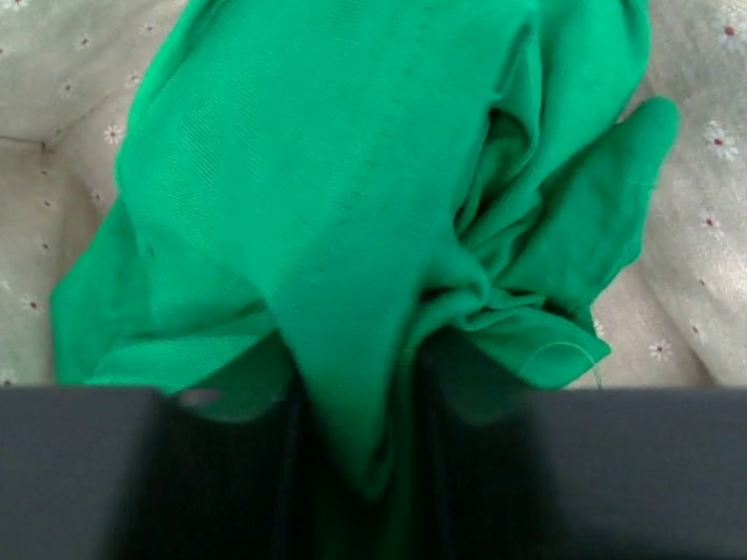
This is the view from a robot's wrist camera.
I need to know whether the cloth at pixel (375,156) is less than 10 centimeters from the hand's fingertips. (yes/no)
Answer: Yes
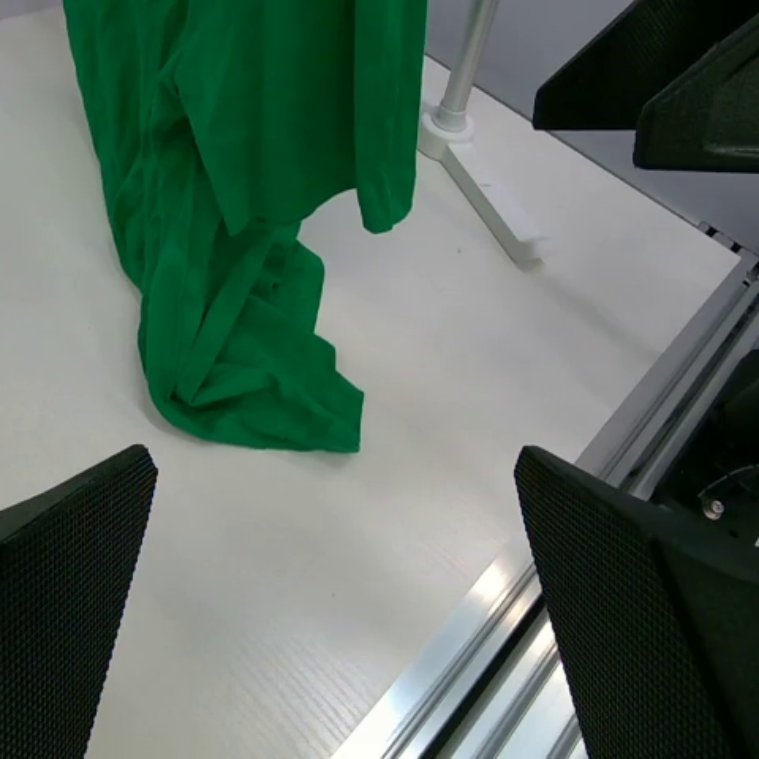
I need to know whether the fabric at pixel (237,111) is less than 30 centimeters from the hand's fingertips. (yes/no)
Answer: Yes
